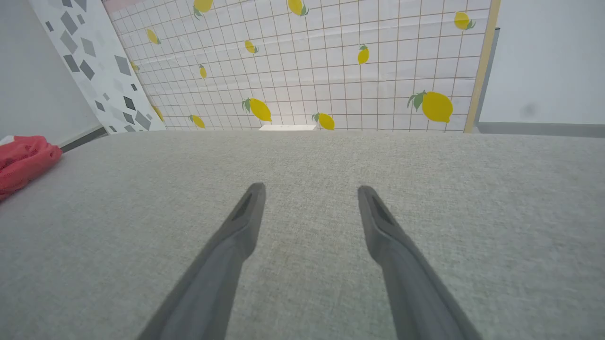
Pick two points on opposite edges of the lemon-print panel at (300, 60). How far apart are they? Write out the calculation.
True span ≈ 33.2 cm
Edges: (300, 15), (300, 124)
Span in the image = 124 - 15 = 109 px
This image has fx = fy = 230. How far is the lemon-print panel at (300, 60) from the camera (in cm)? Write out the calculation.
Depth = focal length × true span / span in the image = 230 × 33.2 / 109 = 70.1 cm
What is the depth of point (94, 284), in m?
0.136
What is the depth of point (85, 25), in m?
0.937
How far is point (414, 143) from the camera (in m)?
0.219
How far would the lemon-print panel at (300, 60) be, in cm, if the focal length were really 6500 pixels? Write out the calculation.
Depth = focal length × true span / span in the image = 6500 × 33.2 / 109 = 1979.8 cm
